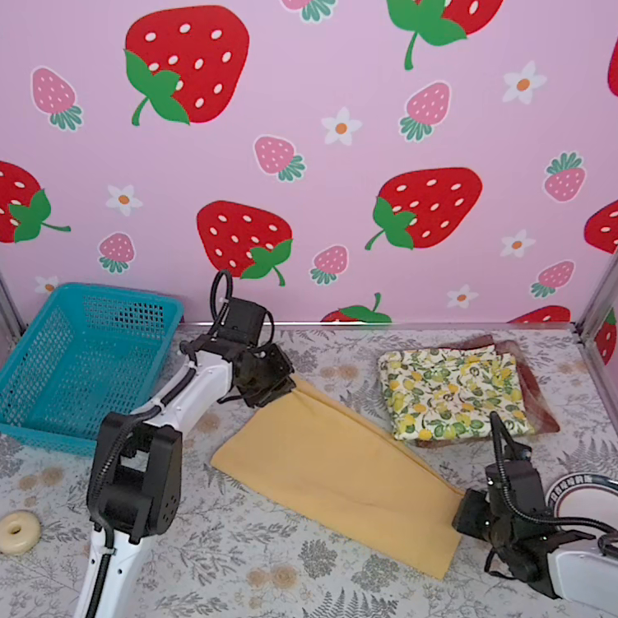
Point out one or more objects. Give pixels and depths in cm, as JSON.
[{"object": "red plaid skirt", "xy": [541, 418], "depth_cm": 107.4}]
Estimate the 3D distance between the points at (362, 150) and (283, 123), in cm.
13.7
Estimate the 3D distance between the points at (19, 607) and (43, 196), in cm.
67.5
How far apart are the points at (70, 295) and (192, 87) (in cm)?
46.3
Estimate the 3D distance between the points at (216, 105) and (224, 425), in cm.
53.1
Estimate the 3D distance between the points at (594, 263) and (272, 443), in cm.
72.1
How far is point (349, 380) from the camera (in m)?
1.162
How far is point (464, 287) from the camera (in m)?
1.213
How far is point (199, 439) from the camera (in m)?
1.073
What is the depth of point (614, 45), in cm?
86.6
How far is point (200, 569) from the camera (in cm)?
91.5
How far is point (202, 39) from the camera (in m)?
0.858
